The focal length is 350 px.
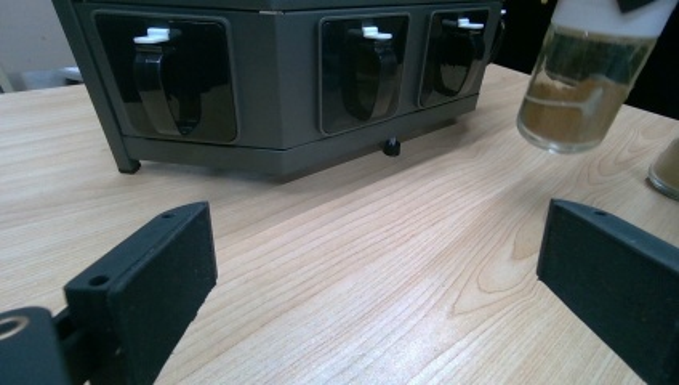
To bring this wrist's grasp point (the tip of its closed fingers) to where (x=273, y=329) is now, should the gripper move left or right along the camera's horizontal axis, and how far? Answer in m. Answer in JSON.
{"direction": "left", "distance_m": 0.038}

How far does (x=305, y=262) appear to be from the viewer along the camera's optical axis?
0.182m

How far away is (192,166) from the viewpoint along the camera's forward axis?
252mm

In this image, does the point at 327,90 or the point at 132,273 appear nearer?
the point at 132,273

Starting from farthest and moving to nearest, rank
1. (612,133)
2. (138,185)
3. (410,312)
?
(612,133), (138,185), (410,312)

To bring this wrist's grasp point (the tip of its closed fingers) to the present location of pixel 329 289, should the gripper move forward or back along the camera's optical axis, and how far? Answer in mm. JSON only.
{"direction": "forward", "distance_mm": 56}

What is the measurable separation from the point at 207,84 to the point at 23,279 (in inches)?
5.05

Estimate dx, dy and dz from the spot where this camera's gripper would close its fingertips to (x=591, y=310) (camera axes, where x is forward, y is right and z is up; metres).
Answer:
(-0.034, 0.048, -0.020)

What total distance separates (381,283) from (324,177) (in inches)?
3.99

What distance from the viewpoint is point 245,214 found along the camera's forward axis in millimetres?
211

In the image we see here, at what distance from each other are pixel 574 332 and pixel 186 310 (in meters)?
0.167

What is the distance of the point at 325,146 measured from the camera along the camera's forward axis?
234mm

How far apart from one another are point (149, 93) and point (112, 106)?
0.180 feet

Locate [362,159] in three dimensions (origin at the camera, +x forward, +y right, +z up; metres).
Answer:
(0.277, 0.018, 0.027)

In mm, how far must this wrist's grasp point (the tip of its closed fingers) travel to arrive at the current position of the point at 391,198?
126

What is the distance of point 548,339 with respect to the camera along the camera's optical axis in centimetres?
15.5

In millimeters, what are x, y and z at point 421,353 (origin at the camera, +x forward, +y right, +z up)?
(144, 34, -67)

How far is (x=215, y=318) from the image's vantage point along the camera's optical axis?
5.97 inches

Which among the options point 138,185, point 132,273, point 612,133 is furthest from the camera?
point 612,133

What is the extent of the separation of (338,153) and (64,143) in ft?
0.693

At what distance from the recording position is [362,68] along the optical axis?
0.206 metres

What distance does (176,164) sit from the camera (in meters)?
0.251

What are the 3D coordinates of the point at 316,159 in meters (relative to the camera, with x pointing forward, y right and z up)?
(0.234, -0.016, 0.023)

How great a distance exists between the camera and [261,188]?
234 mm

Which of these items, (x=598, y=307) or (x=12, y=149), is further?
(x=12, y=149)

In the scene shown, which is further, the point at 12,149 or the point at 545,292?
the point at 12,149

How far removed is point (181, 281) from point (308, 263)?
10.8 centimetres
